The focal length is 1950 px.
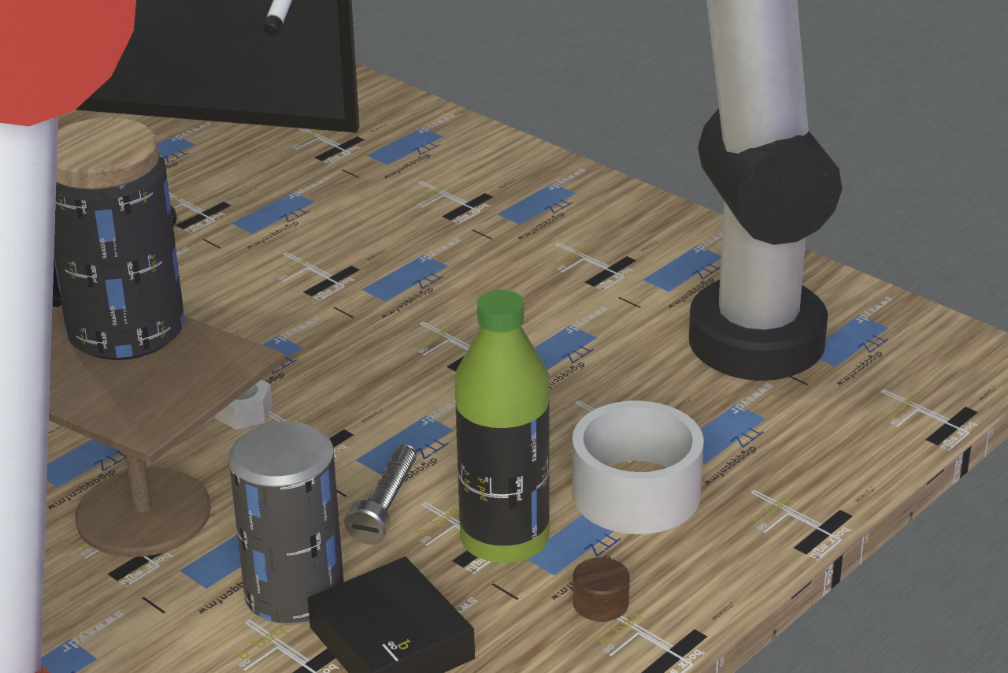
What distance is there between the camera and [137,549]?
1.331 metres

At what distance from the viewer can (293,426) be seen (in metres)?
1.251

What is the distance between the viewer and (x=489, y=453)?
1.275m

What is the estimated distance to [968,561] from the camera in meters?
2.536

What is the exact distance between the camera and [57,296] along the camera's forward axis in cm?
159.5

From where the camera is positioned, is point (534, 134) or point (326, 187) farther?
point (534, 134)

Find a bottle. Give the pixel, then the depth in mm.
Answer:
(502, 436), 1266 mm

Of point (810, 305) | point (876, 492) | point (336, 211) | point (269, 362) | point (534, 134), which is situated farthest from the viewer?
point (534, 134)

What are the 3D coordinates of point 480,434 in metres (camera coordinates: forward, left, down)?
(1.269, 0.015, 0.064)

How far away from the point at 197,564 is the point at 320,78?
0.412 metres

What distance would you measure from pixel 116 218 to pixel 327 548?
249 mm

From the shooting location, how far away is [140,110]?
61.99 inches

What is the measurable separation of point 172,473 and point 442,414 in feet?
0.680

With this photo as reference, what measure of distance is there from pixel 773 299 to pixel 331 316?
35.9 centimetres

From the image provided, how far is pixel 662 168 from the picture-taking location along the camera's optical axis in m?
3.427

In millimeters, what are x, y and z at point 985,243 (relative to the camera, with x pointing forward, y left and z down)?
(3198, -788, -151)

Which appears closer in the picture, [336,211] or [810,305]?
[810,305]

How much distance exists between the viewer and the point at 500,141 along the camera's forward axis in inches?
72.03
